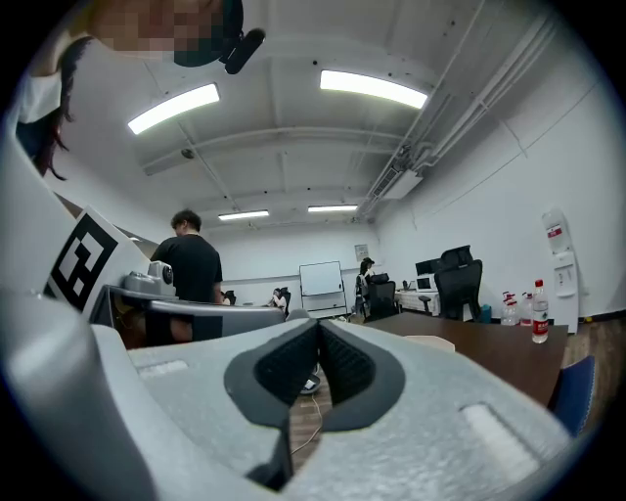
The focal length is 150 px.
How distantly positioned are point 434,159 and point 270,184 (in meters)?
3.606

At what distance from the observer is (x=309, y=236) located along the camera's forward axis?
16.359ft

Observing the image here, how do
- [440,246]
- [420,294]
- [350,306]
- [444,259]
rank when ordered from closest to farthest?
[444,259] < [420,294] < [440,246] < [350,306]

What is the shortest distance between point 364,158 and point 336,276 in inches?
130.60

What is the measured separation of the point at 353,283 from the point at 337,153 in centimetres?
369.9

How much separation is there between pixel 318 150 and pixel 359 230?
3300 millimetres

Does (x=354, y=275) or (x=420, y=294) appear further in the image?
(x=354, y=275)

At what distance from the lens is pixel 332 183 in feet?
12.138

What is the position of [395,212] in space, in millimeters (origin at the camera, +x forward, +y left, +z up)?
(4117, -2419, 1036)

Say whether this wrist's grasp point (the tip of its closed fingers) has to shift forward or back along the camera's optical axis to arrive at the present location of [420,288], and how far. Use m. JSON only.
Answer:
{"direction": "forward", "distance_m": 1.968}

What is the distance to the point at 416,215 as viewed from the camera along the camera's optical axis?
3298 millimetres

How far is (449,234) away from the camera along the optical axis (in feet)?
7.830

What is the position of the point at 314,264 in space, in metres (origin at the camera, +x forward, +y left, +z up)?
(4.568, 0.036, -0.548)

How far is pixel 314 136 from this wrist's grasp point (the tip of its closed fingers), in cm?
308.5

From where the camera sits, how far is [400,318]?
3.453ft

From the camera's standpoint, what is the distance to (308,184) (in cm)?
364.5

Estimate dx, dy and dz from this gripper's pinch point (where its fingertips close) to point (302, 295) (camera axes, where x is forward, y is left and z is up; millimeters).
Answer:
(4153, 375, -1368)

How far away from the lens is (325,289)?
435.4 cm

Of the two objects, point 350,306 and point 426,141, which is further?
point 350,306

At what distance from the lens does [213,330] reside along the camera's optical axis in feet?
0.250

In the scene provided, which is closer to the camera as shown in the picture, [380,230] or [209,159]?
[209,159]

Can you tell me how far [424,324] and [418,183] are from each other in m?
3.576

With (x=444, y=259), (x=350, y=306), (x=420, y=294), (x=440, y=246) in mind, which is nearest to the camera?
(x=444, y=259)

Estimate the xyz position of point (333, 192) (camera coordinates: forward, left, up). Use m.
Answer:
(3.994, -0.487, 1.534)

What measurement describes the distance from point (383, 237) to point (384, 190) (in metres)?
2.070

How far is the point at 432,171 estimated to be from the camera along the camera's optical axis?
2.562 metres

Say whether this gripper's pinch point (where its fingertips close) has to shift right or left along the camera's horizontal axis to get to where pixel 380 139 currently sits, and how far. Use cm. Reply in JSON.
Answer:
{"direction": "right", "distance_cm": 133.0}
